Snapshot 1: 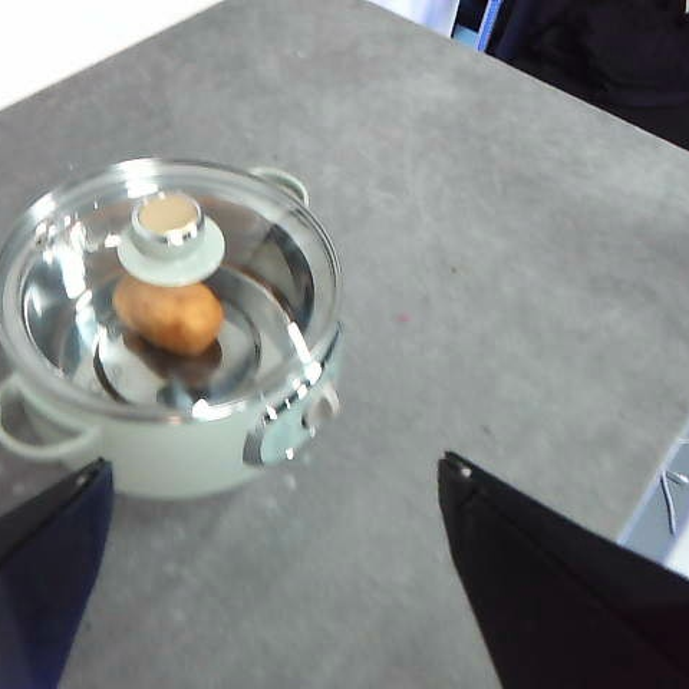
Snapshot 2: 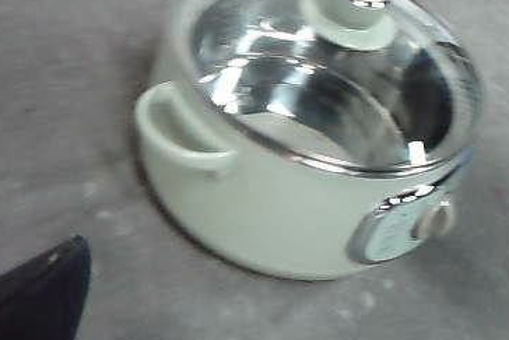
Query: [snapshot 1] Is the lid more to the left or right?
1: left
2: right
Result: 1
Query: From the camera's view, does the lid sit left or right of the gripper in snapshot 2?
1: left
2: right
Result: 2
